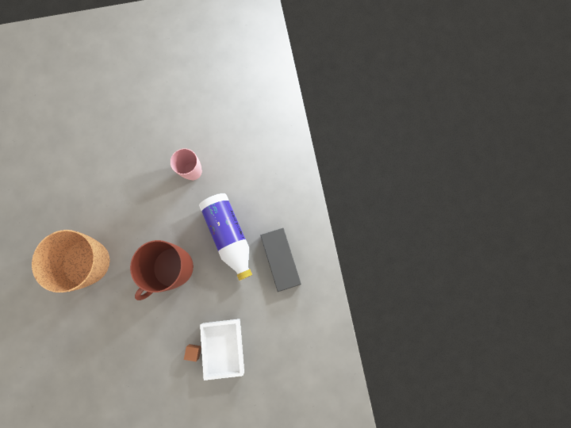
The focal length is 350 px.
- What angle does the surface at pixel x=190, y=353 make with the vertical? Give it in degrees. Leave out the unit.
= 90
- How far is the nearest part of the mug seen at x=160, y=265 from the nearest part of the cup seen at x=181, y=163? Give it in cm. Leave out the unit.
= 14.1
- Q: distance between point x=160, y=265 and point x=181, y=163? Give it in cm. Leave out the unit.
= 22.8
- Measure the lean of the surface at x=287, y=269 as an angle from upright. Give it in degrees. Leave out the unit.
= 90
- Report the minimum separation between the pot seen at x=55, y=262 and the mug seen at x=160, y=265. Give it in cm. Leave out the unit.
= 7.9
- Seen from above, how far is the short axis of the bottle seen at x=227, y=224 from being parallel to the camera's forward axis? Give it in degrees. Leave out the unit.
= 66
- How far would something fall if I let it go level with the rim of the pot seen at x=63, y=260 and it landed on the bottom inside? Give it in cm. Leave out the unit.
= 7.7
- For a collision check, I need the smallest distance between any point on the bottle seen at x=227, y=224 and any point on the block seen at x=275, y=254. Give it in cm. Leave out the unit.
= 3.0
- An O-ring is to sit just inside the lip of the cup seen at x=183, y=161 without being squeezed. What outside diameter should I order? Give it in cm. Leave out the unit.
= 5.3
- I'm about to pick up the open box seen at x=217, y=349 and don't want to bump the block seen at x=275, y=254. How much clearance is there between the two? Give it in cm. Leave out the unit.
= 9.8
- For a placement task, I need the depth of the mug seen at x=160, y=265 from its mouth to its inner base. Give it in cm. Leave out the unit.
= 10.2
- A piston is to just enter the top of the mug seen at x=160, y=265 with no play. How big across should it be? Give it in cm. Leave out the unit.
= 9.3
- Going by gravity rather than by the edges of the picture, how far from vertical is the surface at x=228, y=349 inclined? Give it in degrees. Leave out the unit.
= 90
